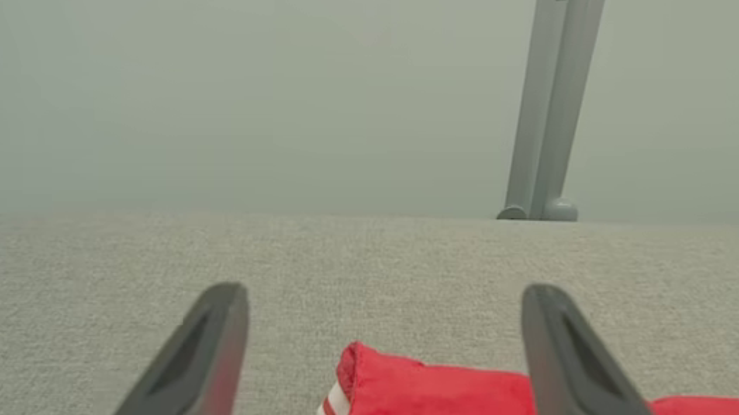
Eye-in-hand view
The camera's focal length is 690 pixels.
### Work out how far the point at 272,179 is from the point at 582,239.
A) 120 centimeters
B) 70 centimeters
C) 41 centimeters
C

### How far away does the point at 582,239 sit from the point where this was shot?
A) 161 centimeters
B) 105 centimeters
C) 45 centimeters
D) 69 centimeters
C

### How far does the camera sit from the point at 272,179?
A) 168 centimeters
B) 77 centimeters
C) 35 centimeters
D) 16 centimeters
B

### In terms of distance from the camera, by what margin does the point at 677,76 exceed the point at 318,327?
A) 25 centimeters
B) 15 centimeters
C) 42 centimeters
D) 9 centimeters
C

